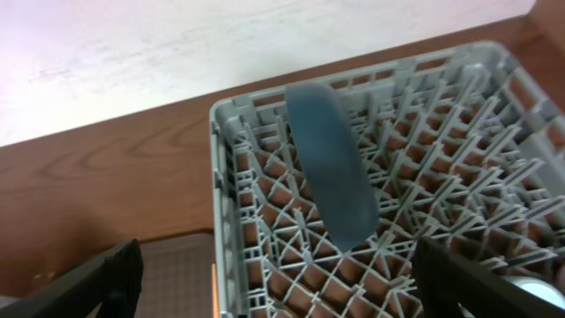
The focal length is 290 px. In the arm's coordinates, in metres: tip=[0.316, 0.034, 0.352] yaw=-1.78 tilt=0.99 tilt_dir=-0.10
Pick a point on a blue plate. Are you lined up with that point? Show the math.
Blue plate: at (332, 168)
Spot straight below the gripper: (321, 315)
Gap right in the picture ≈ 0.026 m
Gap up in the picture ≈ 0.100 m
Picture right, in the arm's axes = (cos(yaw), sin(yaw)) = (cos(-1.78), sin(-1.78)) = (-0.208, -0.978)
Picture up, in the arm's axes = (-sin(yaw), cos(yaw)) = (0.978, -0.208)
Move = gap right × picture right + gap up × picture up = 0.026 × (-0.208, -0.978) + 0.100 × (0.978, -0.208) = (0.092, -0.046) m
Goal = tip + move = (0.316, 0.034) + (0.092, -0.046) = (0.408, -0.012) m
Length of the move = √(0.092² + (-0.046)²) = 0.103 m
Lined up (within 0.02 m)? 0.103 ≥ 0.02, so no
